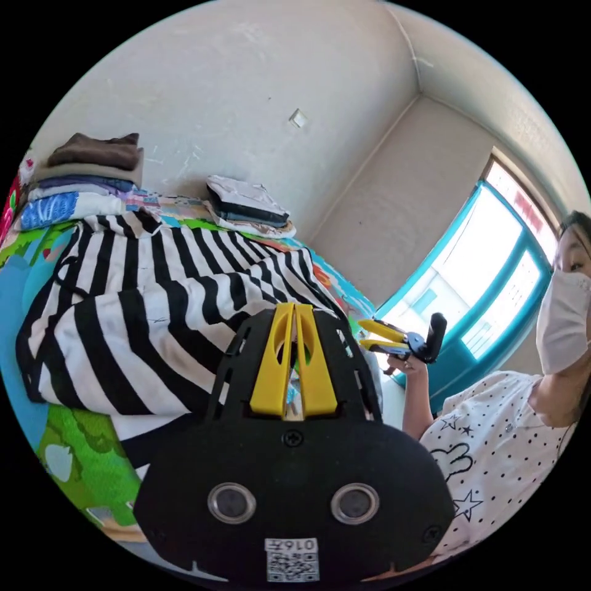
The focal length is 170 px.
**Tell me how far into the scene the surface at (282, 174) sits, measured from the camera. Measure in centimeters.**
Around 109.7 centimeters.

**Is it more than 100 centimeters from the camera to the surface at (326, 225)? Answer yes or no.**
Yes.

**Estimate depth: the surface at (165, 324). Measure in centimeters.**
23.2 centimeters from the camera.

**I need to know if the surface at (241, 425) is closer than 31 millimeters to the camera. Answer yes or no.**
No.

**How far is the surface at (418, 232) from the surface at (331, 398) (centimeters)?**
Just about 202.3 centimeters.

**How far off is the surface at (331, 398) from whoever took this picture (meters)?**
Looks like 0.063 meters.

